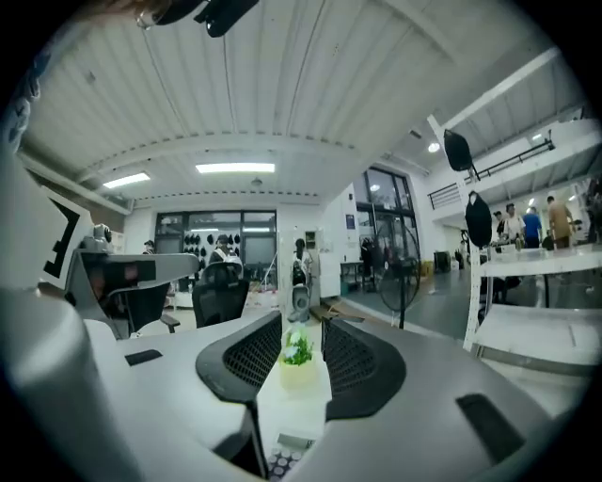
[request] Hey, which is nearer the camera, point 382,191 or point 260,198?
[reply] point 260,198
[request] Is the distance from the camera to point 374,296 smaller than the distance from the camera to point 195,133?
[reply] nope
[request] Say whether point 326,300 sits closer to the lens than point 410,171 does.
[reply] yep
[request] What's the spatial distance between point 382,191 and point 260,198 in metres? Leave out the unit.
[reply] 4.71
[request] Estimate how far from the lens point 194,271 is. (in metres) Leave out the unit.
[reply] 0.14
